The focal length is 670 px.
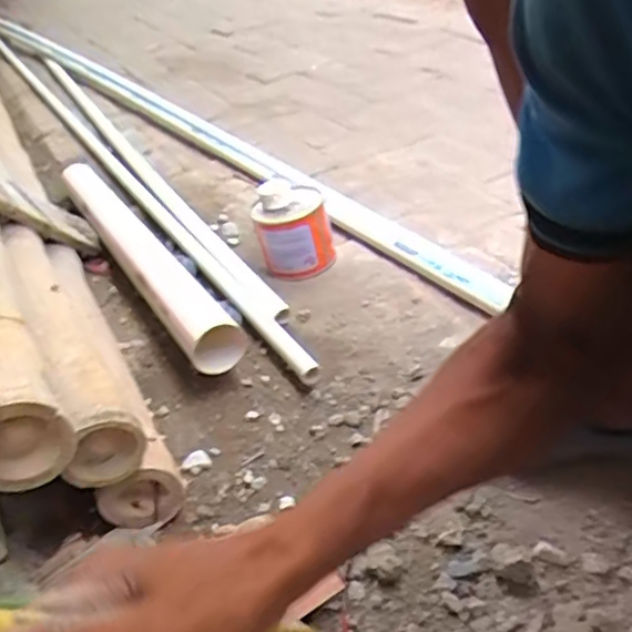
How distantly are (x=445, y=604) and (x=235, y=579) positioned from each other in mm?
271

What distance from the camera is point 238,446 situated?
0.667 metres

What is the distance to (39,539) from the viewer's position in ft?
1.965

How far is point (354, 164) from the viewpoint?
1190mm

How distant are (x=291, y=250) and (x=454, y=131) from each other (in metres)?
0.548

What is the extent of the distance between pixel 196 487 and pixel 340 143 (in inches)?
33.67

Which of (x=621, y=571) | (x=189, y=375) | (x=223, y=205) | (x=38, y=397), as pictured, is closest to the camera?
(x=38, y=397)

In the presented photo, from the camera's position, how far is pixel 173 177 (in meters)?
1.240

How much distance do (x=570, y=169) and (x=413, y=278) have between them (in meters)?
0.539

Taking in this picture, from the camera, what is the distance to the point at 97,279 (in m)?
0.998

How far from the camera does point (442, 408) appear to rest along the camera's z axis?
38.7 centimetres

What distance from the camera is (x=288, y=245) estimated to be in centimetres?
86.6

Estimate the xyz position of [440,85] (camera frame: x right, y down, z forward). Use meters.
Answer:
(0.275, -0.508, 1.476)

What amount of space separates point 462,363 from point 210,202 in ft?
2.580

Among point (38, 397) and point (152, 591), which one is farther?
point (38, 397)

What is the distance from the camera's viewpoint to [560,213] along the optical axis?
0.340m

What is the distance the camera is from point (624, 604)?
1.638 feet

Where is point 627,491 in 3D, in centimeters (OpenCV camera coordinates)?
(25.9, 14.6, 55.6)

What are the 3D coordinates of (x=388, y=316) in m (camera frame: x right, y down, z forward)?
(0.088, 0.001, 0.813)

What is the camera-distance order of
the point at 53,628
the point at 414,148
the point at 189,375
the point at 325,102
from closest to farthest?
1. the point at 53,628
2. the point at 189,375
3. the point at 414,148
4. the point at 325,102

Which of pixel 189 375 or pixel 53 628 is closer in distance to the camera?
pixel 53 628

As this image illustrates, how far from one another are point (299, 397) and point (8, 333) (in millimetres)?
313
